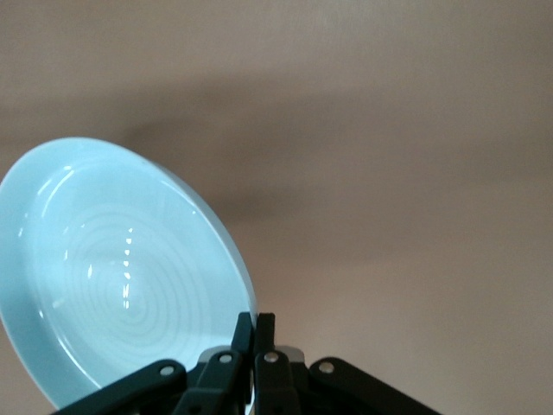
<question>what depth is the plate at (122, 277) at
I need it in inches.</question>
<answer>7.6</answer>
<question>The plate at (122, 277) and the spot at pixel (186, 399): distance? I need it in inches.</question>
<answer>4.9</answer>
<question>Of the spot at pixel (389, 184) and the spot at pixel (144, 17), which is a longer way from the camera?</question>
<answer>spot at pixel (389, 184)</answer>
